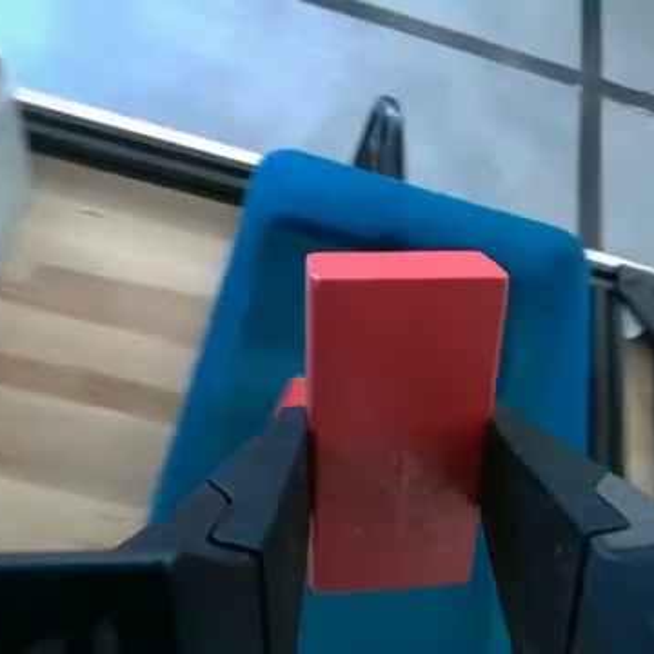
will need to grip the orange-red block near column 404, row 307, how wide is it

roughly 2.8 cm

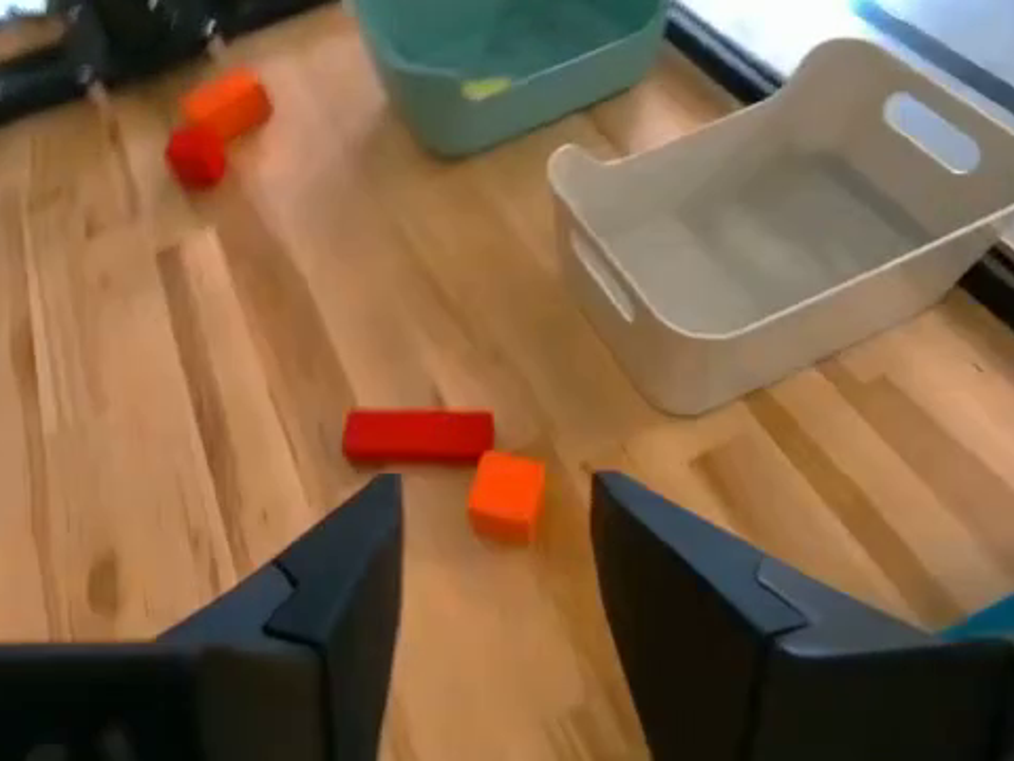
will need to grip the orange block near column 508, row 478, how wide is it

roughly 3.1 cm

